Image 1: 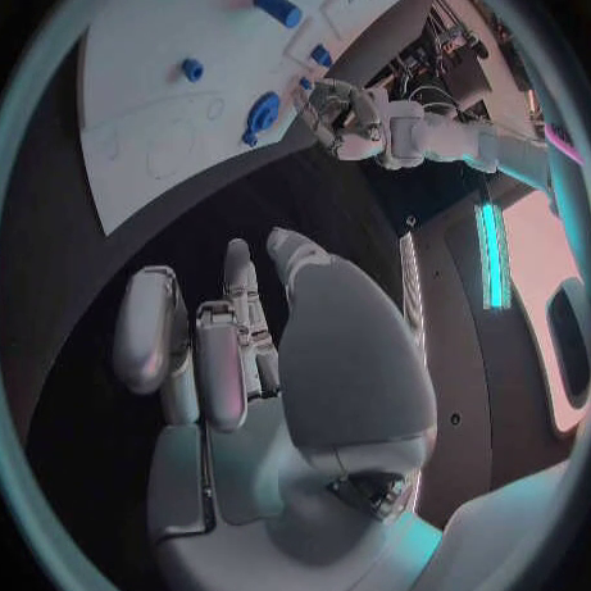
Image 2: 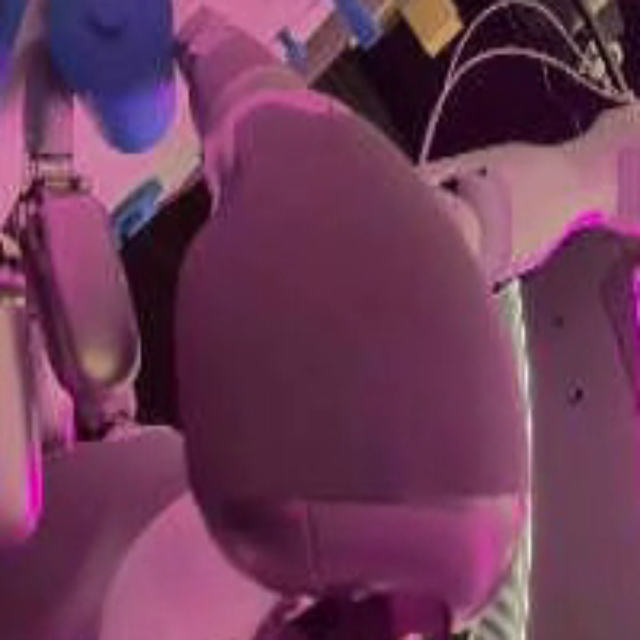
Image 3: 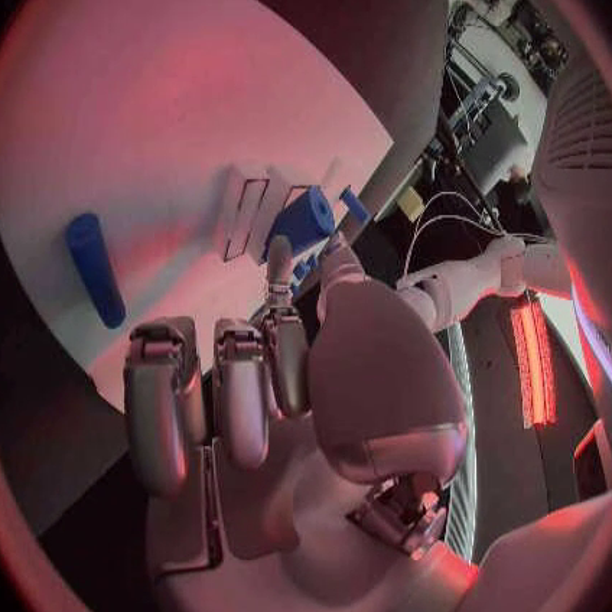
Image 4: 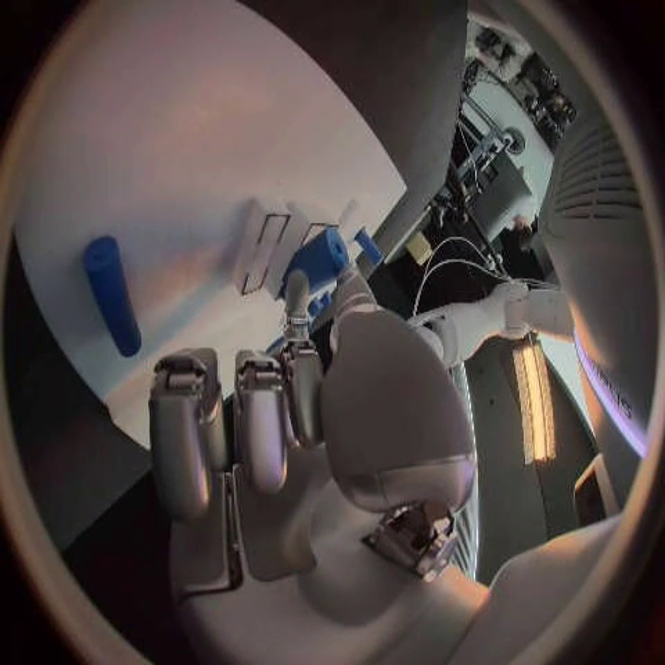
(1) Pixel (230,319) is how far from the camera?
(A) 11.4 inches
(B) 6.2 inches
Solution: B
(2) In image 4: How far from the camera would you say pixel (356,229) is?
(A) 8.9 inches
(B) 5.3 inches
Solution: A
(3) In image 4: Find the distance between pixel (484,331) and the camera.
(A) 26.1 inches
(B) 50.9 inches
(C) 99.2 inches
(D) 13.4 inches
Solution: D
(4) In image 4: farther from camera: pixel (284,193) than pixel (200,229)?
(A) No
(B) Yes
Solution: B
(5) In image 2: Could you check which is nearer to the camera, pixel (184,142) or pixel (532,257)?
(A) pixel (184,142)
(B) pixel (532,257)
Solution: A
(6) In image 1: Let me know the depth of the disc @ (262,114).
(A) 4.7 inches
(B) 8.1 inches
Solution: B
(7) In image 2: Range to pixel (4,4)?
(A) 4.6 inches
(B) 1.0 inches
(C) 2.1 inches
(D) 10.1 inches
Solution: C
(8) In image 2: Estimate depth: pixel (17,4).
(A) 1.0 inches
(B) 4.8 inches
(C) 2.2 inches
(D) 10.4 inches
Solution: C
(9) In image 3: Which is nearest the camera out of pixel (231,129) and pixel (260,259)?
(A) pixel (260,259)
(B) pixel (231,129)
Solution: B
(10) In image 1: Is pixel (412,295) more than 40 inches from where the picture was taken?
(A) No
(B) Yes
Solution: B
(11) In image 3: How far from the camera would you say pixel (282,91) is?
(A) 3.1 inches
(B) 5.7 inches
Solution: A
